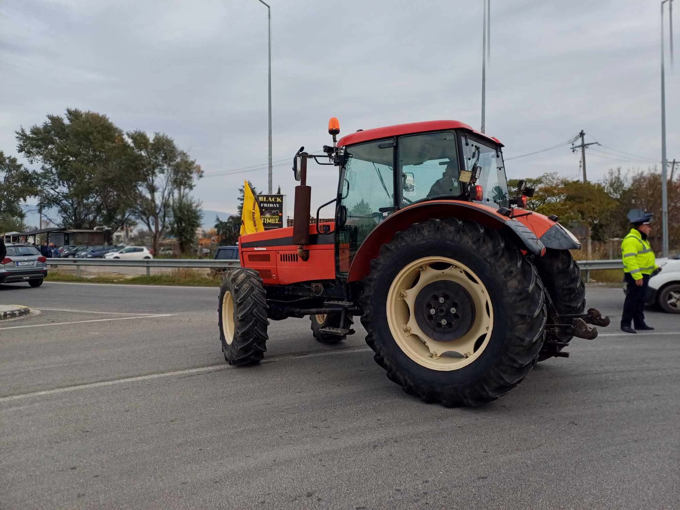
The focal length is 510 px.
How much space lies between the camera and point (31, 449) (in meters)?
3.47

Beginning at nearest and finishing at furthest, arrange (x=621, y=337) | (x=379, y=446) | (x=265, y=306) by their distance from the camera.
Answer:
(x=379, y=446) < (x=265, y=306) < (x=621, y=337)

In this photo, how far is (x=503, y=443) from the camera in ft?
11.2

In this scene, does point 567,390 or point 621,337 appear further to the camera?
point 621,337

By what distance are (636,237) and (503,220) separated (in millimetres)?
5277

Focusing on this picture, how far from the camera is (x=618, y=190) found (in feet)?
111

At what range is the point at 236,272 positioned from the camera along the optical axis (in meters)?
5.91

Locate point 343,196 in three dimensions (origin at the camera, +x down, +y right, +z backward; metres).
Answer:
(-0.59, 0.04, -5.11)

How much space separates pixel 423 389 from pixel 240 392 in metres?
1.71

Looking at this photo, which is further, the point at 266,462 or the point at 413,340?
the point at 413,340

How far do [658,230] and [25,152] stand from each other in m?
57.4

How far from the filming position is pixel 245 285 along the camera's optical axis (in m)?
5.55

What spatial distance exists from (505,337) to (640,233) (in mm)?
5622

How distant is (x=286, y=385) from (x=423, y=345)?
1.42 meters

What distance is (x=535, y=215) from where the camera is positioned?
15.5 feet

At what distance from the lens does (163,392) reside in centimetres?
479

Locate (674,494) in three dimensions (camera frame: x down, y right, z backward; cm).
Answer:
(130, 181, -276)

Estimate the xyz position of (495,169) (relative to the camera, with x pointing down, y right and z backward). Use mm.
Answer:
(-882, 1607, -5297)

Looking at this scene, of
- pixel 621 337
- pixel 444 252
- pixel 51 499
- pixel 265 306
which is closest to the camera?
pixel 51 499

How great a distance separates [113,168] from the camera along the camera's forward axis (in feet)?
159

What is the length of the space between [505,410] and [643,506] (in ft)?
4.63

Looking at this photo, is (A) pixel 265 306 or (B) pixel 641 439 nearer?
(B) pixel 641 439

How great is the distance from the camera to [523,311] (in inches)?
144
